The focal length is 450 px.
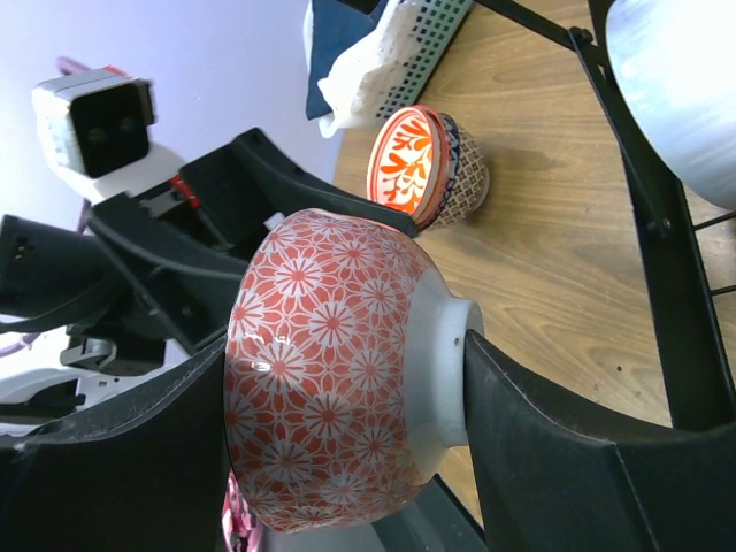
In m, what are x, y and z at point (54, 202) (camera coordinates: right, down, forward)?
(-0.507, -0.121, 0.715)

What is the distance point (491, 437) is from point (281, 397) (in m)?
0.051

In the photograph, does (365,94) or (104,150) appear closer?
(104,150)

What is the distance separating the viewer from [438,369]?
0.126 m

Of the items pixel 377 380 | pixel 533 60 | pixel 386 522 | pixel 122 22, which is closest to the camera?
pixel 377 380

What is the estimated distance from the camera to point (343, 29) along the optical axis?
554 mm

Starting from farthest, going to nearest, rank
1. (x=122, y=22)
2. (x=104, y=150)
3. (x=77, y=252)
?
1. (x=122, y=22)
2. (x=77, y=252)
3. (x=104, y=150)

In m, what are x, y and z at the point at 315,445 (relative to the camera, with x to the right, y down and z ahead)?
(-0.014, 0.042, 0.113)

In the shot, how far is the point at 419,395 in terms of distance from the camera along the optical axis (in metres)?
0.122

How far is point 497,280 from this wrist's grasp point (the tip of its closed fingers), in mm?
293

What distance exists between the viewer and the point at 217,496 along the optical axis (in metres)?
0.110

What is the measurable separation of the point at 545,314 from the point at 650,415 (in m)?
0.106

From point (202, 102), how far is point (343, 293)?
0.759 m

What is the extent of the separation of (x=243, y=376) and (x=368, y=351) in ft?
0.107

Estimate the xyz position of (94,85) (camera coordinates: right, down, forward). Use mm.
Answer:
(-130, -90, 209)

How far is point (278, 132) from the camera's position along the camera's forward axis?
0.819 meters

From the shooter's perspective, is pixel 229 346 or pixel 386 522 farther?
pixel 386 522

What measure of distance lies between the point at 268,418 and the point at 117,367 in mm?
274

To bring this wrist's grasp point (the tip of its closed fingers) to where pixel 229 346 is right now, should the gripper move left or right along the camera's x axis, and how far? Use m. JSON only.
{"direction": "left", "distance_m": 0.031}

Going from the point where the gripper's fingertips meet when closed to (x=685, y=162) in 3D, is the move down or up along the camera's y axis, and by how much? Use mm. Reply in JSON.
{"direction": "up", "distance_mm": 66}

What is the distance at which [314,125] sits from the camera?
0.840 metres

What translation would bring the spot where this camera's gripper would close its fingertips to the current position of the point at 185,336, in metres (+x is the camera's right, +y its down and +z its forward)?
(-0.079, 0.007, 0.058)

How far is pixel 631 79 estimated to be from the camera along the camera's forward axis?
0.181m

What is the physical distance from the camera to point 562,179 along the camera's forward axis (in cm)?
36.3

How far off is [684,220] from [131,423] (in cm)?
27.7

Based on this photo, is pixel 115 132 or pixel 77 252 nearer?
pixel 115 132

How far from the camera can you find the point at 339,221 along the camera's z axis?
14.5 cm
